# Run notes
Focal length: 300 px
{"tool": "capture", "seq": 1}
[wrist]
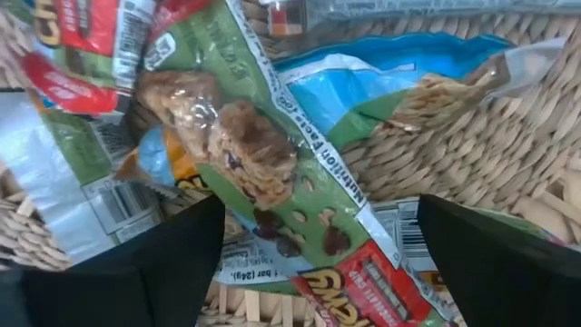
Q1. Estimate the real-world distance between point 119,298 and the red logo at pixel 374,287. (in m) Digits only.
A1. 0.066

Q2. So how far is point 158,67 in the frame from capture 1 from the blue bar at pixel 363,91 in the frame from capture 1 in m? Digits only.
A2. 0.058

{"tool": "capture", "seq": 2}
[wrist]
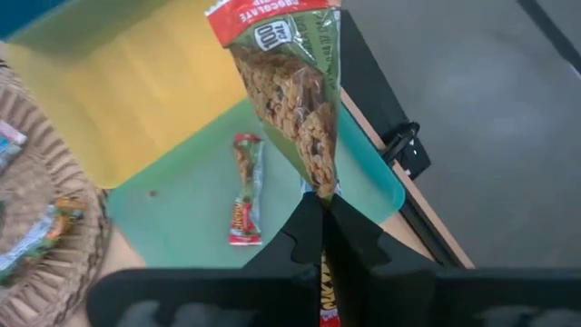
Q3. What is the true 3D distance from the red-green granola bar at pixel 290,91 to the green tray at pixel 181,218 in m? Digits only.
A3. 0.307

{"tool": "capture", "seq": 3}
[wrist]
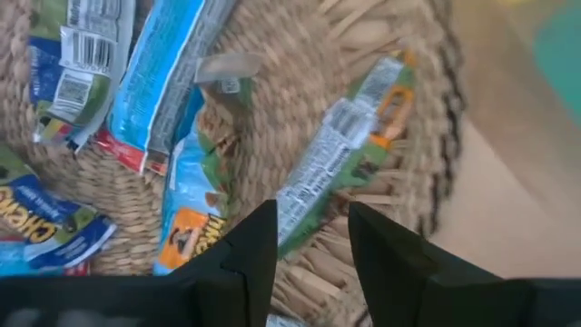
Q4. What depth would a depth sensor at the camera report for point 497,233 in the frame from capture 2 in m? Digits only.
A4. 1.259

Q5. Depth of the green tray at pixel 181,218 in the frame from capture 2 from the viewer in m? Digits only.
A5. 0.356

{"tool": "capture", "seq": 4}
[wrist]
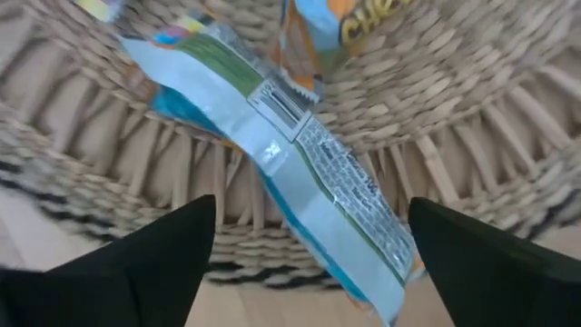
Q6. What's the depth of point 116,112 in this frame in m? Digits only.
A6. 0.121

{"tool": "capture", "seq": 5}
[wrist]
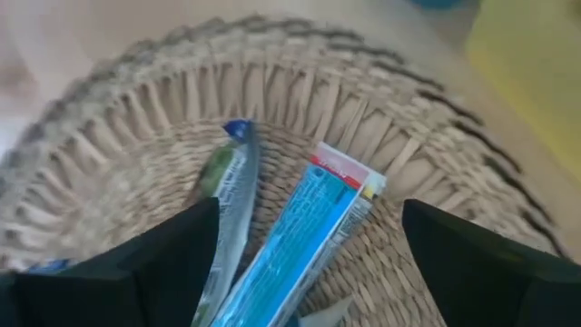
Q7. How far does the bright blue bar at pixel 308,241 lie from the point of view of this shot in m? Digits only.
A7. 0.144

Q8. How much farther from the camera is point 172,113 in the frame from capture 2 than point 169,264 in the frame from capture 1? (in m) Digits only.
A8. 0.296

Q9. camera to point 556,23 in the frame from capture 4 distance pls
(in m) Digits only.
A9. 0.108

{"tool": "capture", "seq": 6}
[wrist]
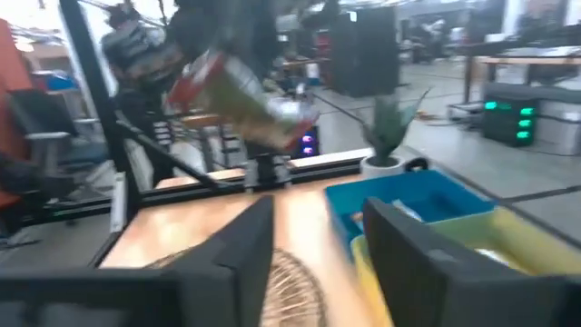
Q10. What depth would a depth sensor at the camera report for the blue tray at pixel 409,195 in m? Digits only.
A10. 0.646

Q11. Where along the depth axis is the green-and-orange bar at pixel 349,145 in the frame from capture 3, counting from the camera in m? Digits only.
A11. 0.153

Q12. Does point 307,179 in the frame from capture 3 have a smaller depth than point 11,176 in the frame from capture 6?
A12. Yes

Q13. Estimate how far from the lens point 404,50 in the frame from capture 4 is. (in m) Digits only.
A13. 0.112

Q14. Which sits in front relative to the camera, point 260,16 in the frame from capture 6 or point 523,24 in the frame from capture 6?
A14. point 260,16 in the frame from capture 6

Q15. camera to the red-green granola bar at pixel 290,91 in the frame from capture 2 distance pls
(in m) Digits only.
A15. 0.096

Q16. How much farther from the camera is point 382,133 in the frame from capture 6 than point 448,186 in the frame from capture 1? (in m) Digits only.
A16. 0.525

